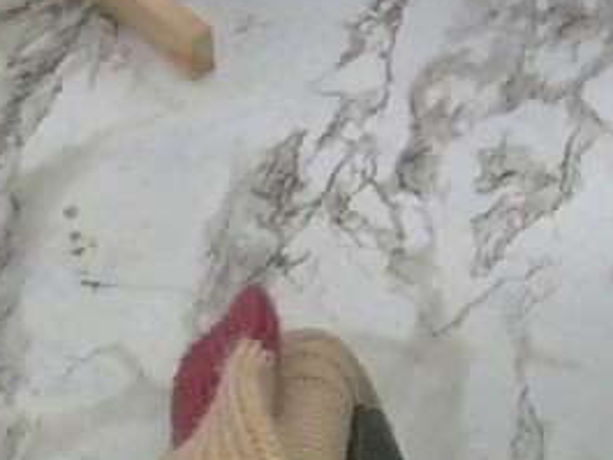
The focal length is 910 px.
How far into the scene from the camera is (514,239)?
36.8cm

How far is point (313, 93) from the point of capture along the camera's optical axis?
0.41m

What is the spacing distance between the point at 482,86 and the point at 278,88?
92 millimetres

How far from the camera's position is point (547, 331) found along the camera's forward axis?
34.4 cm

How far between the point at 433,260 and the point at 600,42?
0.15m

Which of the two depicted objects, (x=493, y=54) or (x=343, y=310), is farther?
(x=493, y=54)

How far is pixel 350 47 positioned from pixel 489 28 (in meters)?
0.07

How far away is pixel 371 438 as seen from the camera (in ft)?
0.41

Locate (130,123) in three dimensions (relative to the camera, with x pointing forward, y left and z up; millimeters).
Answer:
(400, 74, 44)

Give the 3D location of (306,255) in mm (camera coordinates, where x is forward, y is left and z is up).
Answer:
(363, -1, -11)

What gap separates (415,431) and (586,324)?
0.271 feet

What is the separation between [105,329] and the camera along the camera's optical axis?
1.130ft

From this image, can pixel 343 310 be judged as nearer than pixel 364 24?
Yes

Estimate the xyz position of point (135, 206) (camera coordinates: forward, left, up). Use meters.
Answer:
(0.376, 0.068, 0.009)

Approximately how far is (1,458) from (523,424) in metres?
0.18

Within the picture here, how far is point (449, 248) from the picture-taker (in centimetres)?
36.5

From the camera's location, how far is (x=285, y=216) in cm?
37.4

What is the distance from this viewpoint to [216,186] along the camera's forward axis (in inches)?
15.04

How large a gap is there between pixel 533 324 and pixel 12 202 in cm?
21.3

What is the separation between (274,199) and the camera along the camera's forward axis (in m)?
0.38
